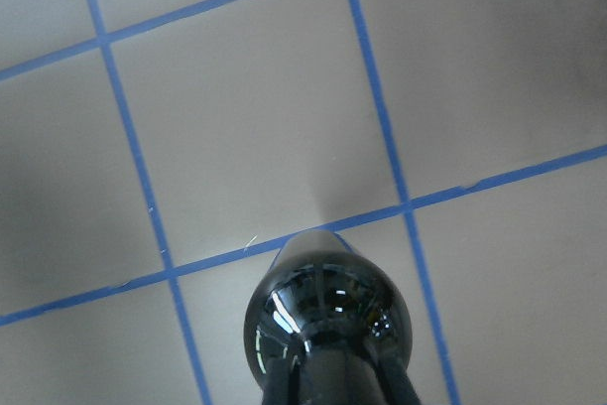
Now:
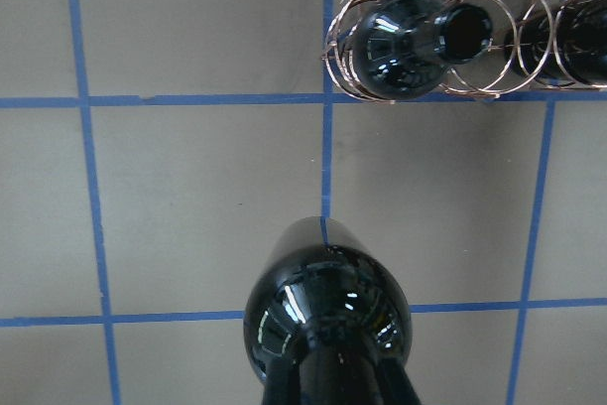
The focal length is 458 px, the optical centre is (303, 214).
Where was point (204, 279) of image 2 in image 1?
[570, 370]
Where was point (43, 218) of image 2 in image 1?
hidden
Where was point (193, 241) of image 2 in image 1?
[549, 329]
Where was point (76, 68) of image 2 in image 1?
[394, 175]
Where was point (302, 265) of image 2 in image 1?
moved
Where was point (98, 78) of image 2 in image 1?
[417, 179]
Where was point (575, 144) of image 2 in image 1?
out of view
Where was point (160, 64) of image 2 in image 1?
[478, 147]
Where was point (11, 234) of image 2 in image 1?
hidden
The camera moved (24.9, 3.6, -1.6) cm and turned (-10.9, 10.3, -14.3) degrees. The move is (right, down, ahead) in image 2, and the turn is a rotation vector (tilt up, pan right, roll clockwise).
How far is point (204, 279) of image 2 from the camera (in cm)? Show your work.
In image 1: (570, 370)
Lens distortion: small
Corrected for the turn = (570, 370) rotated by (10.9, -10.3, 14.3) degrees = (430, 314)
Parallax in x = 430 − 204 = 226 px
Pixels from centre = 430 − 303 = 127 px
Depth = (focal length × move right − pixels from centre × move ahead) ÷ parallax = (458 × 24.9 − 127 × (-1.6)) ÷ 226 = (11404.2 − (-203.2)) ÷ 226 = 11607.4 ÷ 226 = 51.4 cm
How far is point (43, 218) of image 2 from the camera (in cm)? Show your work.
In image 1: hidden, so can't triangulate
Estimated depth ≈ 48.6 cm
